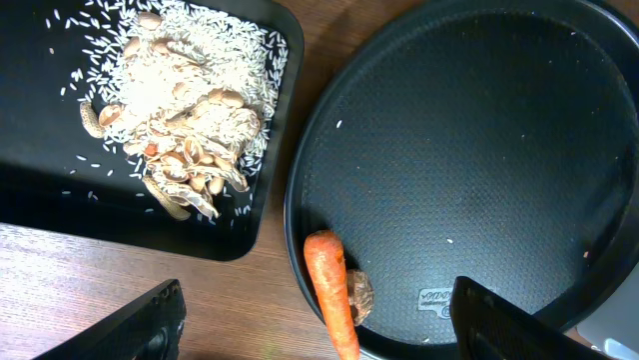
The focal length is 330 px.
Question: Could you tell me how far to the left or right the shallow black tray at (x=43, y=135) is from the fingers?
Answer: 21.0 cm left

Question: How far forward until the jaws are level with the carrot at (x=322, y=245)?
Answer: Approximately 14.4 cm

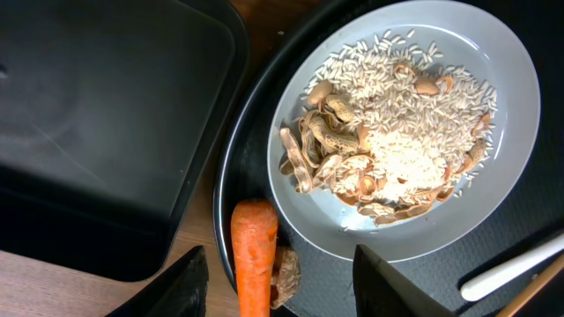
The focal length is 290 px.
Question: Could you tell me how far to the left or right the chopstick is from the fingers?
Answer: 24.4 cm right

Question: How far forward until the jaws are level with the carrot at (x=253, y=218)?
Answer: Approximately 8.5 cm

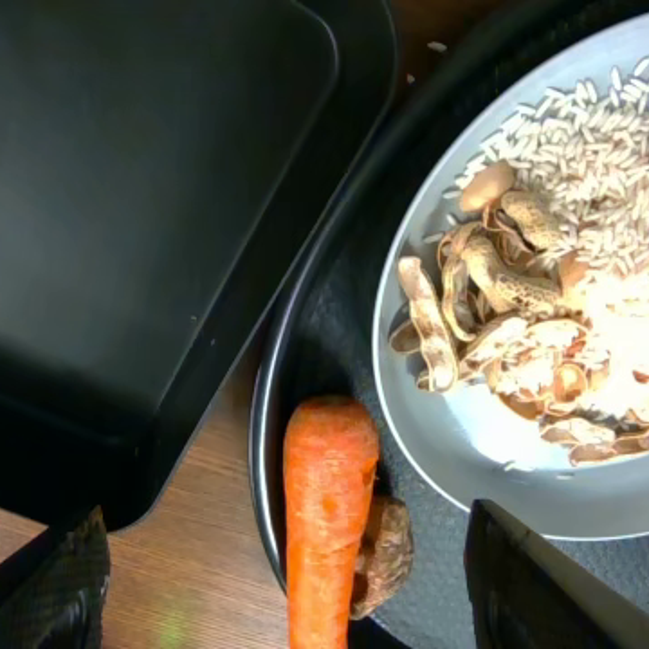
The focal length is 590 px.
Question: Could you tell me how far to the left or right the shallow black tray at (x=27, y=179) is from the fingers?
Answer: 8.3 cm left

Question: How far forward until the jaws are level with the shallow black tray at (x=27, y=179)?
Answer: Approximately 11.5 cm

